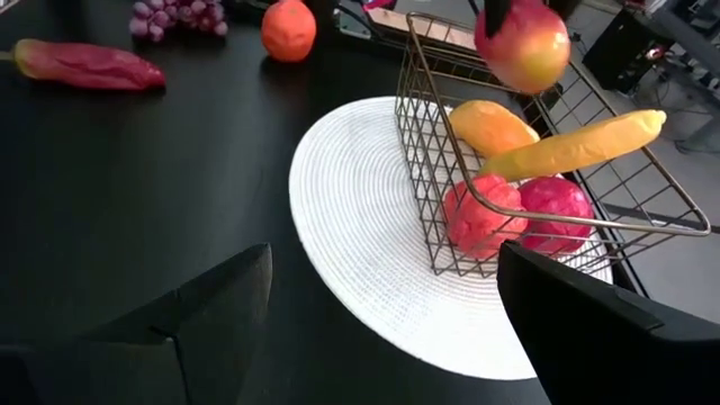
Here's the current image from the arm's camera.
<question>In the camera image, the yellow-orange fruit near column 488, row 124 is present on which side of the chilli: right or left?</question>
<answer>right</answer>
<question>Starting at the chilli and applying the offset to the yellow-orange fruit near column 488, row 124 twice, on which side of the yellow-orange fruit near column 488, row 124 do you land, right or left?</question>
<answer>right</answer>
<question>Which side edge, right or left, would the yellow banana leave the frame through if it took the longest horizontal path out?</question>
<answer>left</answer>
